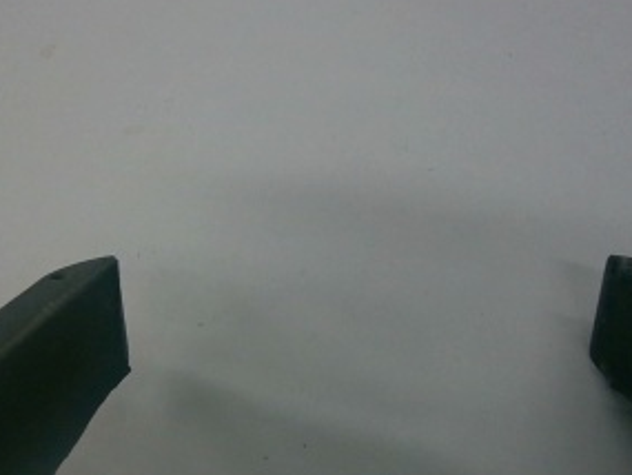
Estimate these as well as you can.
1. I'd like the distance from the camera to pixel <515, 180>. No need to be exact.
roughly 5 inches
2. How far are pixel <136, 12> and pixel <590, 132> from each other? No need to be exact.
roughly 6 inches
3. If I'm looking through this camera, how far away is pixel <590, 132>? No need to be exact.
roughly 5 inches
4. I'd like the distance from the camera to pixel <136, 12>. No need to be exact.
roughly 7 inches
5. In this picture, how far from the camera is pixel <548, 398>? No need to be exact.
roughly 4 inches
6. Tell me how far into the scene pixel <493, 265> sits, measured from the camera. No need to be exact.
roughly 4 inches
